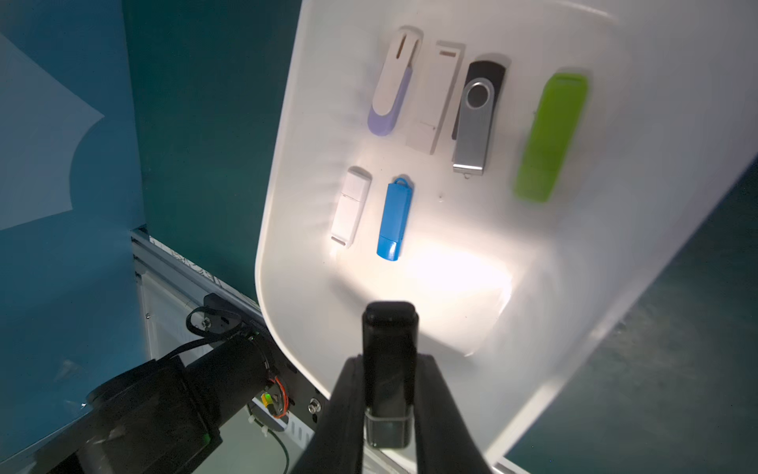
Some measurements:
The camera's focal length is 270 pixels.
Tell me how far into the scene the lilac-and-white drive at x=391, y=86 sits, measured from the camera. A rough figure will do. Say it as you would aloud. Seventeen centimetres
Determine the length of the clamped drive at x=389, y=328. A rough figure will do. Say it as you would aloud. Four centimetres
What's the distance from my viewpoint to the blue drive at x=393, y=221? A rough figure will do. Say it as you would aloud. Eighteen centimetres
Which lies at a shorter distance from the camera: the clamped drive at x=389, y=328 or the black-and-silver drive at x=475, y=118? The clamped drive
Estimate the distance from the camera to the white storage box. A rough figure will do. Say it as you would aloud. Eighteen centimetres
